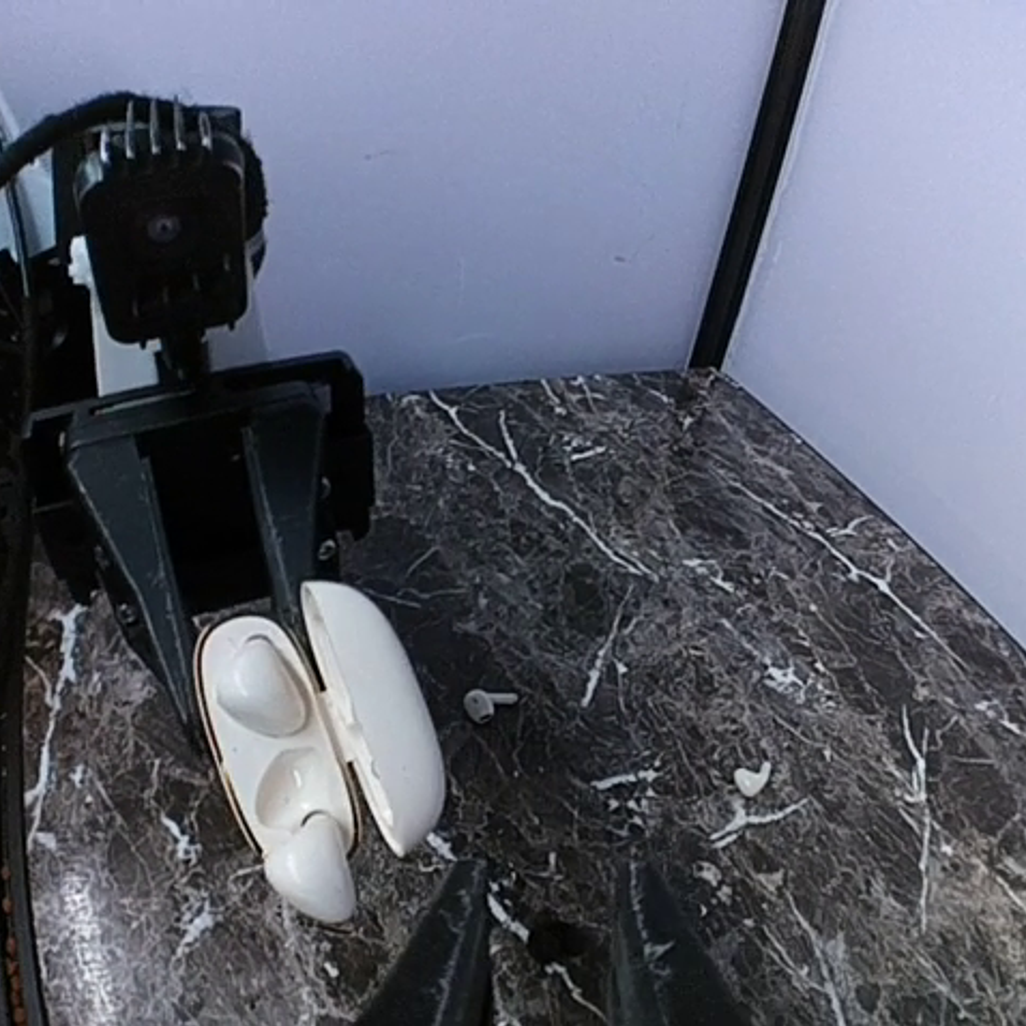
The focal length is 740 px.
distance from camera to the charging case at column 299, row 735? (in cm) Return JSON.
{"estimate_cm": 12.9}

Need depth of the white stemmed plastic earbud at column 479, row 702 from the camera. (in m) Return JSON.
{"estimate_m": 0.402}

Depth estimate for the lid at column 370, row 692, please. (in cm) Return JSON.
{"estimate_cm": 12.1}

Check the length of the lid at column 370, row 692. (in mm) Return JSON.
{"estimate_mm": 49}

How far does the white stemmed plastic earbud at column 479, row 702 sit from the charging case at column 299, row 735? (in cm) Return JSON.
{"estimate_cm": 28.1}

